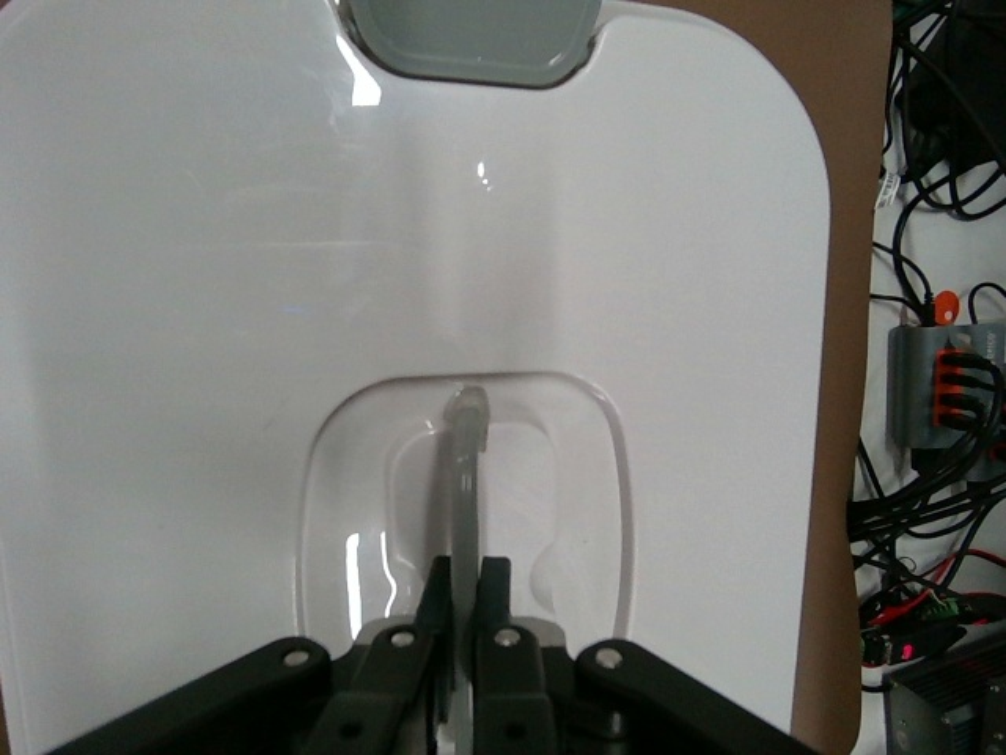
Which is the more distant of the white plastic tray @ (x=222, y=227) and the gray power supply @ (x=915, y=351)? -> The gray power supply.
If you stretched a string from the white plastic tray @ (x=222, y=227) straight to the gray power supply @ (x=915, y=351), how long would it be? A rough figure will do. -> Approximately 49 centimeters.
